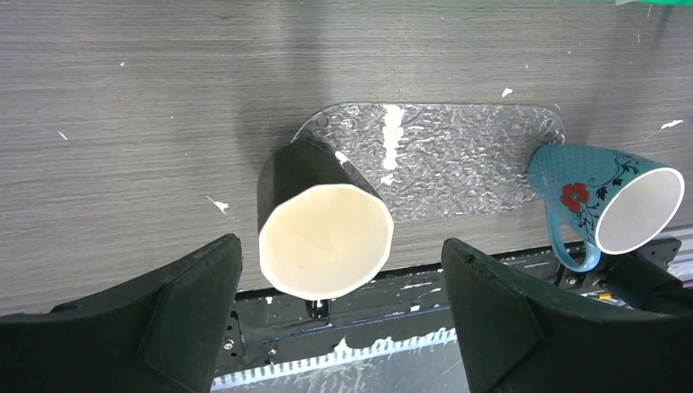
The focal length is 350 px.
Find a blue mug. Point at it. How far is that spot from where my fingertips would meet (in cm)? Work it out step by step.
Where the fingertips would meet: pixel (340, 241), depth: about 14.9 cm
Blue mug: pixel (607, 190), depth: about 27.5 cm
Ahead = object depth - fingertip depth = 27.5 - 14.9 = 12.6 cm
Right of the fingertips: about 20.8 cm
Down from the fingertips: about -2.4 cm
Distance = sqrt(ahead^2 + right^2 + down^2) = sqrt(12.6^2 + 20.8^2 + (-2.4)^2) = 24.4 cm
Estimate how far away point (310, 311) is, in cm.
39.0
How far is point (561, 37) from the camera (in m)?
0.316
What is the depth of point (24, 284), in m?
0.296
